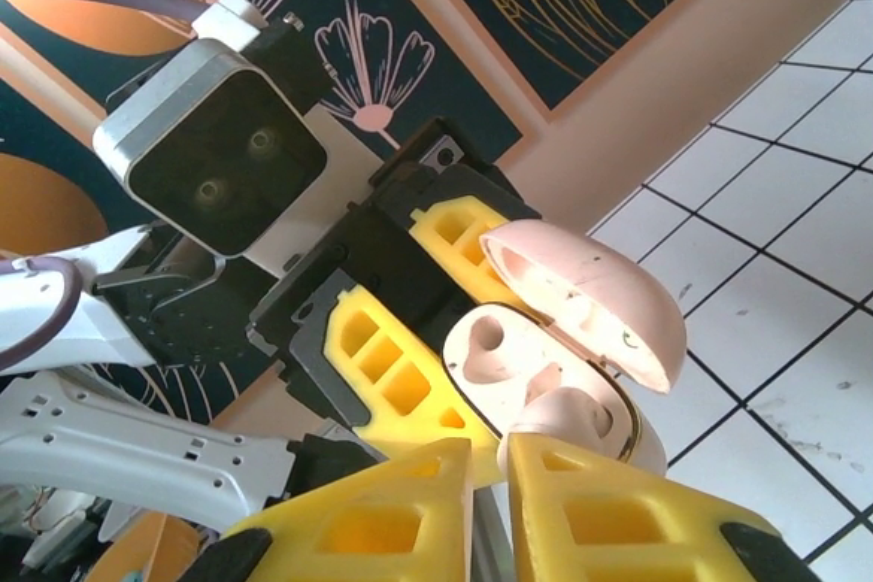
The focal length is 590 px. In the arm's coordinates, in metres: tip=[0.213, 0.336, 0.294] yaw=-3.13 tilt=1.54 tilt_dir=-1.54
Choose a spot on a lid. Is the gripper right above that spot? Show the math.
Lid: at (597, 294)
Going straight down, the gripper lands: below the picture
Gap right in the picture ~ 0.025 m
Gap up in the picture ~ 0.024 m
Picture right, in the arm's axes = (cos(yaw), sin(yaw)) = (cos(-3.13), sin(-3.13)) = (-1.000, -0.012)
Picture up, in the arm's axes = (-sin(yaw), cos(yaw)) = (0.012, -1.000)
Move = gap right * picture right + gap up * picture up = 0.025 * (-1.000, -0.012) + 0.024 * (0.012, -1.000) = (-0.025, -0.024) m
Target = tip + move = (0.213, 0.336) + (-0.025, -0.024) = (0.188, 0.312) m
Length of the move = sqrt((-0.025)**2 + (-0.024)**2) = 0.035 m
Lined up (within 0.02 m)? 0.035 >= 0.02, so no
